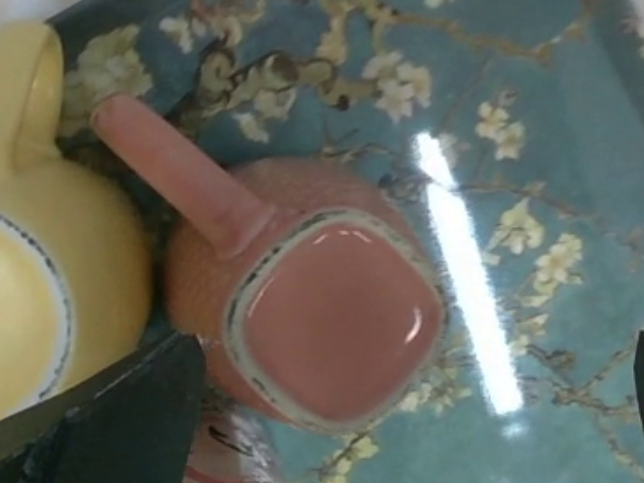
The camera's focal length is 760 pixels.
The salmon mug @ (336,307) sits 17.7 cm from the camera.
The scene depth at pixel (307,34) is 27.6 cm.
From the viewpoint of this photo, pixel (394,50) is 28.2 cm away.
Pixel (505,245) sits 29.7 cm from the camera.
The depth of pixel (80,37) is 25.9 cm.
